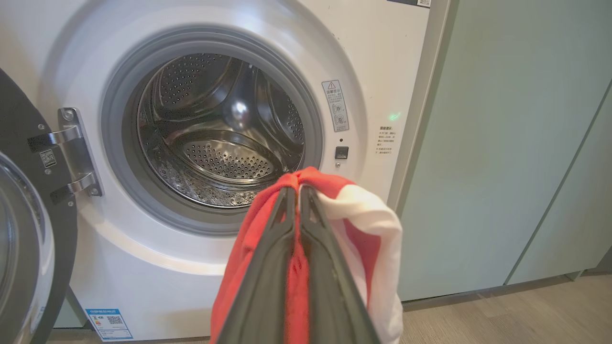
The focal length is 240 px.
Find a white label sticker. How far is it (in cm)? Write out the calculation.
Pixel: (332, 89)
Endpoints: (330, 80), (343, 130)
Apparent size = sqrt((343 - 330)^2 + (130 - 80)^2) = 52 px
True size: about 8.1 cm
Depth = focal length * true size / apparent size = 240 * 8.1 / 52 = 37.4 cm
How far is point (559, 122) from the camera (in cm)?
44.7
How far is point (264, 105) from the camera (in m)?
0.666
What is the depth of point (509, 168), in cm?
47.1
